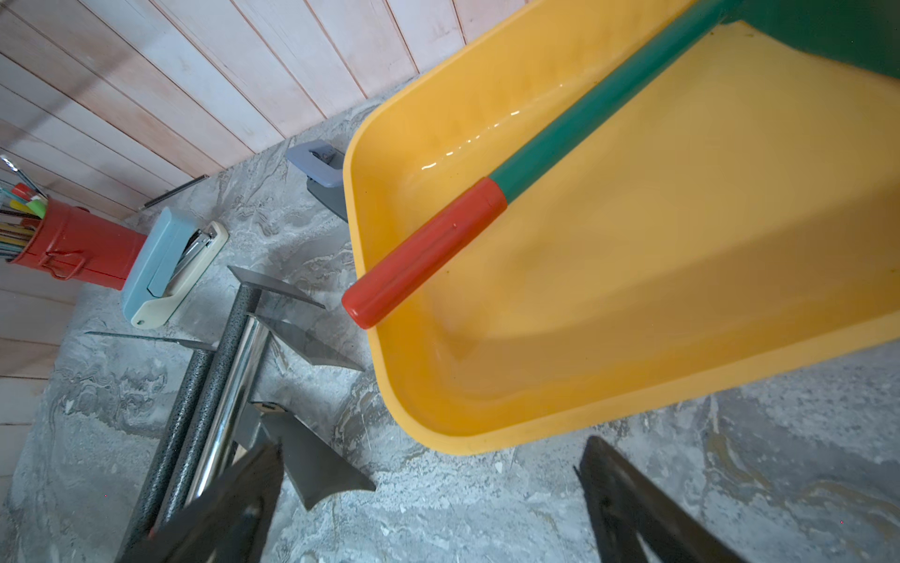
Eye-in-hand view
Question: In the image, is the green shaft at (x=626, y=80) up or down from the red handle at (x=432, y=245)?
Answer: Up.

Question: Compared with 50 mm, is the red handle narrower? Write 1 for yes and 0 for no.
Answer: 1

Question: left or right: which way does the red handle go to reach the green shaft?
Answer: Right.

